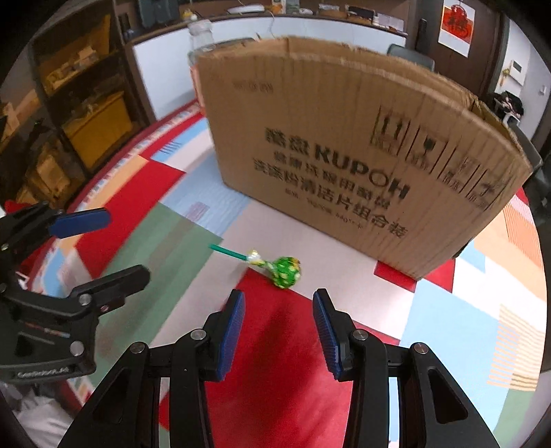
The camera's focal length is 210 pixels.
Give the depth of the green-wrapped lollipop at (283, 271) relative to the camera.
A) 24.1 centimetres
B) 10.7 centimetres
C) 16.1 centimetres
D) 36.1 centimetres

C

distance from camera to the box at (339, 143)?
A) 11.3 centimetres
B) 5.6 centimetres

A

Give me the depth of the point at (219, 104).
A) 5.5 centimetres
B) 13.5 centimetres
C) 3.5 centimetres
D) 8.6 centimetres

B

